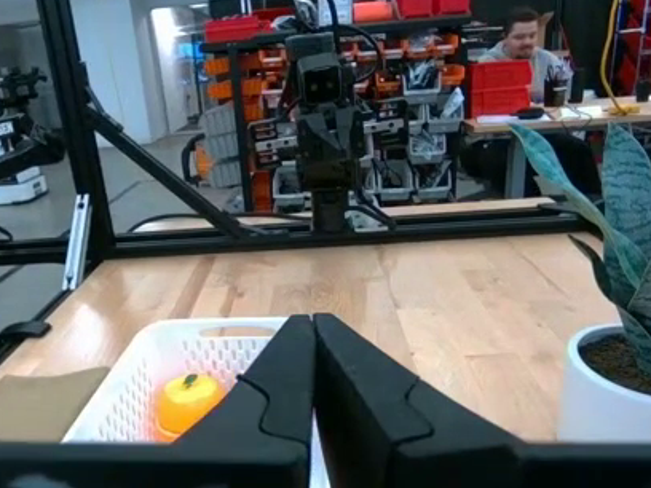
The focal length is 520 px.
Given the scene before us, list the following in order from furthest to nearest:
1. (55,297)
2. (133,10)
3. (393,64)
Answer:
(133,10), (393,64), (55,297)

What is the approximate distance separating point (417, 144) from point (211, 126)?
1124 mm

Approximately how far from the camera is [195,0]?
167.69 inches

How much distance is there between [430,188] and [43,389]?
1.956 meters

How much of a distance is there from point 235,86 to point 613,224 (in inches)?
89.09

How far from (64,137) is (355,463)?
0.740 metres

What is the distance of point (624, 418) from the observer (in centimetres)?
32.1

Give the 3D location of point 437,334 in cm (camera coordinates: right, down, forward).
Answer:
(10.7, 8.8, 51.8)

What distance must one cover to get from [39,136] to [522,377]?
73.0 centimetres

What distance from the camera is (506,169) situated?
100.23 inches

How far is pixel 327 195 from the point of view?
0.753 meters

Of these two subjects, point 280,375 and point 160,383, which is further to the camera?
point 160,383

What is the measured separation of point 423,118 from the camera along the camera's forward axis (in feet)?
6.793

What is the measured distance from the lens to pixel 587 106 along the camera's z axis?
2369 millimetres

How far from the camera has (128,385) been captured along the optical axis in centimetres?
35.9

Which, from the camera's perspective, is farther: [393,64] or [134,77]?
[134,77]

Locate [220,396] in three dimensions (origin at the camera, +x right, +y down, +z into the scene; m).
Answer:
(-0.078, 0.114, 0.376)

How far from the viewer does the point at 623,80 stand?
12.279ft

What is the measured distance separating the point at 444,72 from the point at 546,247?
1.554 metres

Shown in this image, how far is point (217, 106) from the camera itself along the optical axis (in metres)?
2.616

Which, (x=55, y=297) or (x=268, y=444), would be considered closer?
(x=268, y=444)

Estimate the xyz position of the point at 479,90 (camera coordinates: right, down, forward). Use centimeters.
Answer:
(60.9, -62.0, 217.2)

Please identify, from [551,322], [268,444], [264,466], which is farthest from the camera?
[551,322]
